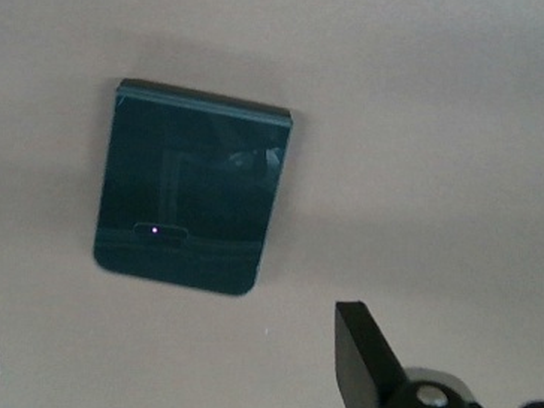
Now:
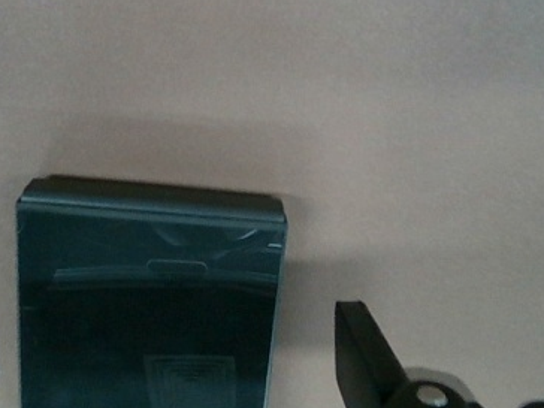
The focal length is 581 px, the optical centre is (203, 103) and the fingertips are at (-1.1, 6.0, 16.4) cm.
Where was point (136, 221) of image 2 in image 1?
[194, 110]
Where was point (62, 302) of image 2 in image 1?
[136, 163]
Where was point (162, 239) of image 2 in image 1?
[209, 127]
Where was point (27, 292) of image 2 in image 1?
[114, 154]
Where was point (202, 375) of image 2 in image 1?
[221, 229]
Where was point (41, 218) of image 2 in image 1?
[132, 102]
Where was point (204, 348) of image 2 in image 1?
[225, 210]
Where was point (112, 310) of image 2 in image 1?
[169, 172]
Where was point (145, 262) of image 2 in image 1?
[196, 141]
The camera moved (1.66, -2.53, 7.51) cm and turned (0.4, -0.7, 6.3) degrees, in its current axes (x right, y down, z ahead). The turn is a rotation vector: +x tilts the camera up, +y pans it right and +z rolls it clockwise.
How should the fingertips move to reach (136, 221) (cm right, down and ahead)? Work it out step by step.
In image 1: (194, 110)
Lens distortion: small
Without the rotation = (194, 110) rotated by (-0.4, 0.7, -6.3) degrees = (202, 115)
Disparity in y = 115 − 221 = -106 px
Pixels from centre = 115 − 103 = 12 px
Depth = (focal length × move down − pixels from centre × move ahead) / disparity = (581 × (-2.53) − 12 × 7.51) / (-106) = (-1469.93 − 90.12) / (-106) = -1560.05 / (-106) = 14.7 cm
Right of the camera = (x − centre x) × depth / focal length = (136 − 203) × 14.7 / 581 = -1.7 cm
Down from the camera = (y − centre y) × depth / focal length = (221 − 103) × 14.7 / 581 = 3.0 cm
From the fingertips = (right, down, depth) − fingertips = (-1.7, 3.0, 14.7) − (-1.1, 6.0, 16.4) = (-0.6, -3.0, -1.7) cm
Between the fingers? no
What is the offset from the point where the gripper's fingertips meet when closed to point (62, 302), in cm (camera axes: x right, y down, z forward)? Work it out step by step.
In image 1: (136, 163)
Lens distortion: small
Without the rotation = (136, 163) rotated by (-0.4, 0.7, -6.3) degrees = (150, 174)
Disparity in y = 174 − 302 = -128 px
Pixels from centre = 174 − 103 = 71 px
Depth = (focal length × move down − pixels from centre × move ahead) / disparity = (581 × (-2.53) − 71 × 7.51) / (-128) = (-1469.93 − 533.21) / (-128) = -2003.14 / (-128) = 15.6 cm
Right of the camera = (x − centre x) × depth / focal length = (62 − 203) × 15.6 / 581 = -3.8 cm
Down from the camera = (y − centre y) × depth / focal length = (302 − 103) × 15.6 / 581 = 5.3 cm
From the fingertips = (right, down, depth) − fingertips = (-3.8, 5.3, 15.6) − (-1.1, 6.0, 16.4) = (-2.7, -0.7, -0.8) cm
Between the fingers? maybe
